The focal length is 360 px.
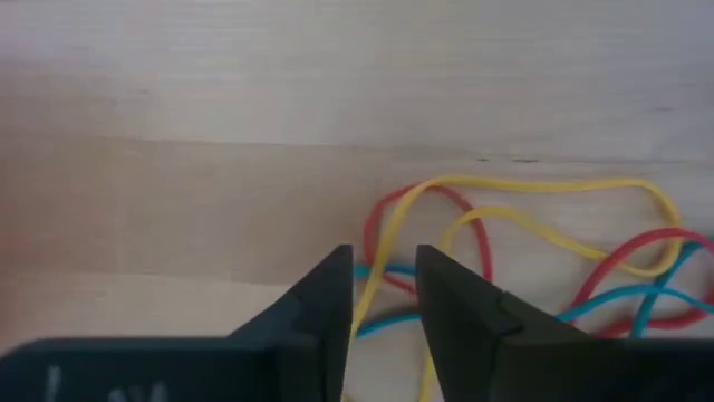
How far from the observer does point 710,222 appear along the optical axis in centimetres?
10.9

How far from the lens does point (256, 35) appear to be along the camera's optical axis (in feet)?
0.366

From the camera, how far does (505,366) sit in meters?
0.060

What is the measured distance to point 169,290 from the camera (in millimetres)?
126

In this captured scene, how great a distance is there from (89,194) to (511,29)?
0.480 ft

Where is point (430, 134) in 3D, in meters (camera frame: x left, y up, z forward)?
(-0.023, 0.020, 0.112)

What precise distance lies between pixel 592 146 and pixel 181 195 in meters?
0.131

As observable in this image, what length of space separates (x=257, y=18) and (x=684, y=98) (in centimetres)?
12.9

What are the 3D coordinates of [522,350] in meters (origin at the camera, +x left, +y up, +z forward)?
(-0.026, -0.023, 0.055)

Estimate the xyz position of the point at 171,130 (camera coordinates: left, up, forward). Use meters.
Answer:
(0.060, 0.023, 0.118)

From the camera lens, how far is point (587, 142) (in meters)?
0.109

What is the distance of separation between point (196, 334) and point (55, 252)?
2.28 inches

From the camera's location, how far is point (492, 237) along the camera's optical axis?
0.115 meters

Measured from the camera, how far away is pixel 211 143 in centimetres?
11.8

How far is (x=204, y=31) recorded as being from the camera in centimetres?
11.3

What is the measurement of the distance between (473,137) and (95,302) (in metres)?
0.142

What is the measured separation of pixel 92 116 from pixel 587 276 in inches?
6.67

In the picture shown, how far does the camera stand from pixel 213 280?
0.124 metres
